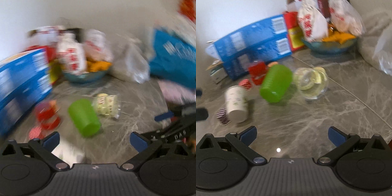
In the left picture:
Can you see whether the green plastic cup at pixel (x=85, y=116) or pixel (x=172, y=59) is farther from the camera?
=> The more distant is pixel (x=172, y=59).
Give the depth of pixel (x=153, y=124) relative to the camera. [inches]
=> Maybe 12.6 in.
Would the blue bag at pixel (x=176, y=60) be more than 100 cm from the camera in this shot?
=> no
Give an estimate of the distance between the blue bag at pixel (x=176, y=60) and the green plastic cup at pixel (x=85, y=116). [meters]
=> Best guess: 0.542 m.
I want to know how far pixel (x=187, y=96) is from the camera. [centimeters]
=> It's about 53.2 cm away.
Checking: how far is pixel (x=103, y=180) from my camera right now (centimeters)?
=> About 4.5 cm.
